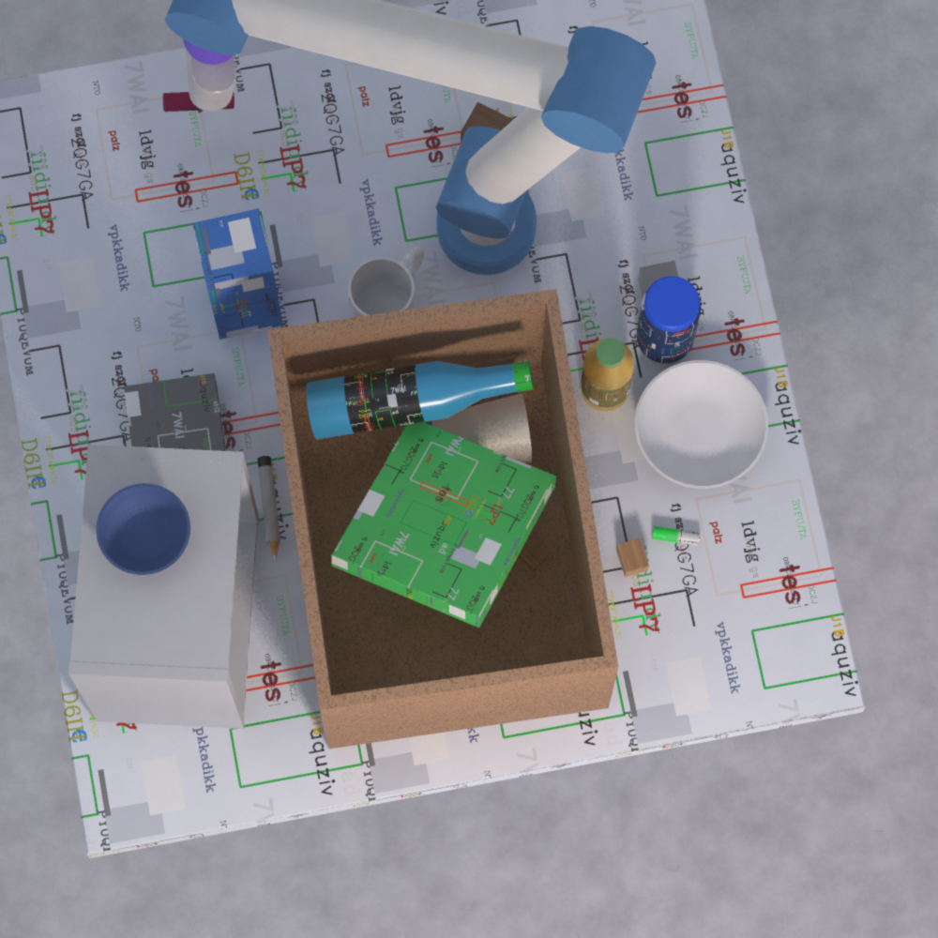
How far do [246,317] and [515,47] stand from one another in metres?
0.549

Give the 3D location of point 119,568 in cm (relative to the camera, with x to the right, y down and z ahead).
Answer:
(-34.3, 9.8, 312.2)

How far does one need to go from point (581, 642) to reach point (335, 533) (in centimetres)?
29.0

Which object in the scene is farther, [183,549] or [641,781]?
[641,781]

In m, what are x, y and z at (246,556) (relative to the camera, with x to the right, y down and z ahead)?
(-0.239, 0.094, 3.405)

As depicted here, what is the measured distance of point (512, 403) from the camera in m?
3.390

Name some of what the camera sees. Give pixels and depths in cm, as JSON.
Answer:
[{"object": "block", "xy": [632, 557], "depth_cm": 339.2}, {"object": "battery", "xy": [675, 536], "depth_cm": 341.0}]

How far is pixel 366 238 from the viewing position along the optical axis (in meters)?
3.512

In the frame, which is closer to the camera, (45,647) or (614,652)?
(614,652)

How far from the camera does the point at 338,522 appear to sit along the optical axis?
3424 mm

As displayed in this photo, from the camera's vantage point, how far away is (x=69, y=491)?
3.436 m

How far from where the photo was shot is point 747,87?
4.307 meters

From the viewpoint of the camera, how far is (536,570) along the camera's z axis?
3.411 meters

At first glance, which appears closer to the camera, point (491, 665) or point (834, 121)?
point (491, 665)

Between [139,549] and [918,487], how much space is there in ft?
4.469

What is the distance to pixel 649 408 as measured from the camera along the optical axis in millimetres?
3443

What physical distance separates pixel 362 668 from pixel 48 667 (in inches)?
32.78

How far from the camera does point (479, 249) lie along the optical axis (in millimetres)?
3472
